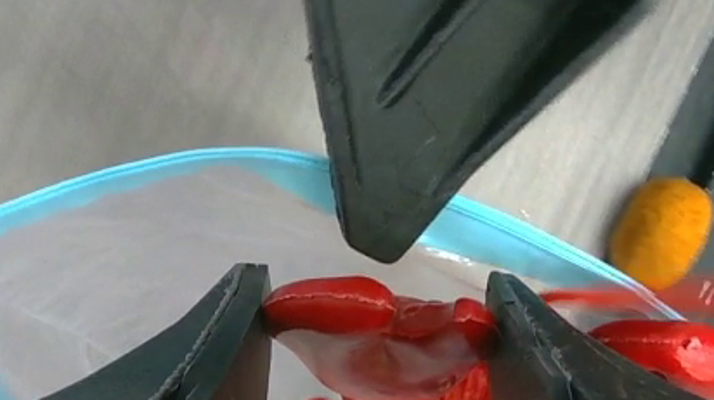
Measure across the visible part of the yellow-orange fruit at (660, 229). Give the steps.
True span ≈ 4.5 cm
Edge pixels: (625, 208), (698, 252)
Span in pixels = √((698 - 625)² + (252 - 208)²) = 85 px
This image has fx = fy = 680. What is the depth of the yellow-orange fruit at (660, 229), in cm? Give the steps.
Depth = focal length · true span / span in pixels = 680 · 4.5 / 85 = 36.0 cm
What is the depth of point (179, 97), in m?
0.350
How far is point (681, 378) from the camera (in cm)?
12.7
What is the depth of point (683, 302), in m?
0.416
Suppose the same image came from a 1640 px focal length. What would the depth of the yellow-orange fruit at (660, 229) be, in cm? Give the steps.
Depth = focal length · true span / span in pixels = 1640 · 4.5 / 85 = 86.8 cm
